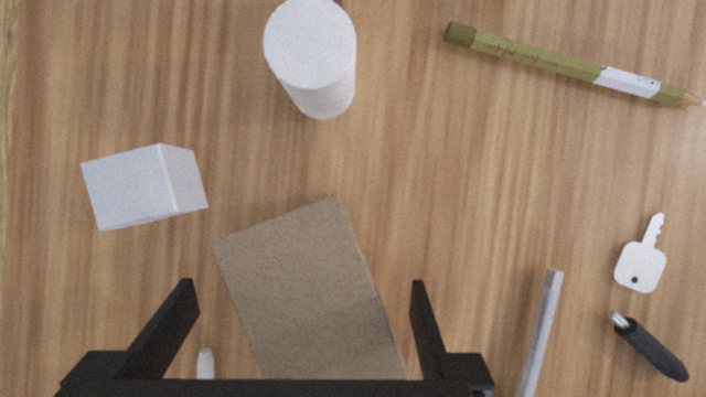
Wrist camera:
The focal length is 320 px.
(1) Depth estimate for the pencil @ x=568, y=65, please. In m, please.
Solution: 0.164 m
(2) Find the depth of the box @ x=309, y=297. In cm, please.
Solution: 14.5 cm
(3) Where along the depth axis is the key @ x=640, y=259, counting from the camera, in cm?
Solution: 17.5 cm
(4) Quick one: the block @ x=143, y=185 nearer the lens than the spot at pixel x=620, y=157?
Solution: Yes
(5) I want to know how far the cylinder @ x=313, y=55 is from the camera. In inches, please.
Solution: 4.7 in
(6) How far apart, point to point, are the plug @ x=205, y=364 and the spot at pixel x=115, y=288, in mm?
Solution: 66 mm
